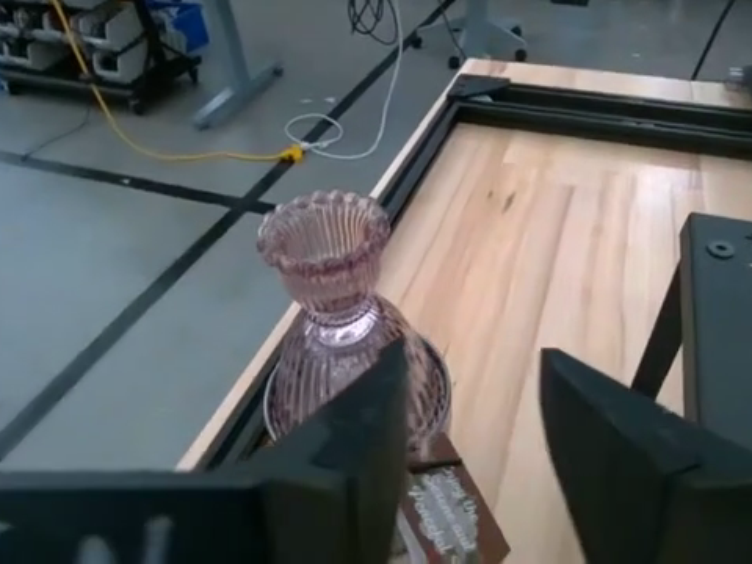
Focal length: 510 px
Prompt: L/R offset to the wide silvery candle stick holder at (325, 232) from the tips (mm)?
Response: The side offset from the fingertips to the wide silvery candle stick holder at (325, 232) works out to 44 mm left.

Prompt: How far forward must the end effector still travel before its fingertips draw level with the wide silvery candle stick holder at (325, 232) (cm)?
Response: Counting only the direction the gripper points, the wide silvery candle stick holder at (325, 232) is ahead of the jaw tips by 6.0 cm.

